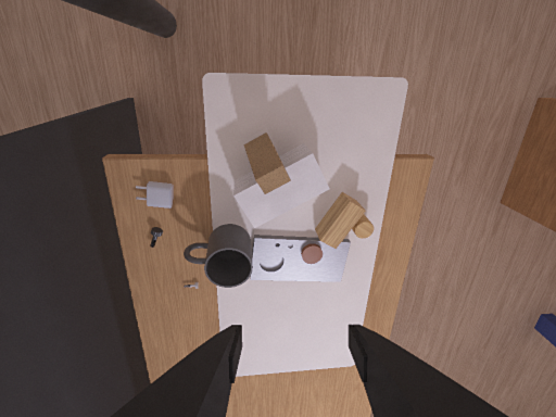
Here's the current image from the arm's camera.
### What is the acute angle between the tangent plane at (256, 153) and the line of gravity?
16 deg

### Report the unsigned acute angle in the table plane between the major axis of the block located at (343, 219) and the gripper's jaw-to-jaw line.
57 deg

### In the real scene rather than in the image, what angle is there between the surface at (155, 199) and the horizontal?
2 deg

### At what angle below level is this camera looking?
64 deg

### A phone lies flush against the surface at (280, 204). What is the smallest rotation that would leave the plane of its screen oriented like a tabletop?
0 deg

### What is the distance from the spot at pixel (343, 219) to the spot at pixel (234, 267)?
20.9 centimeters

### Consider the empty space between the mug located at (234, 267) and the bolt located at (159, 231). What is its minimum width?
5.0 centimeters

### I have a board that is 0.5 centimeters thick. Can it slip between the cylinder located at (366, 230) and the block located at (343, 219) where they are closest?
yes

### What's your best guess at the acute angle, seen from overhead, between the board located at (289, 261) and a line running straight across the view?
7 deg

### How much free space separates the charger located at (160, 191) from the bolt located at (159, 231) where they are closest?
4.3 centimeters

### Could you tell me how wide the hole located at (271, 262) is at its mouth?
4.6 centimeters

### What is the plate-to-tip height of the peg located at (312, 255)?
0.9 centimeters

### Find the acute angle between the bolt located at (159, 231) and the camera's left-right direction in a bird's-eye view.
66 deg

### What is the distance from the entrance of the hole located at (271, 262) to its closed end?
0.7 centimeters

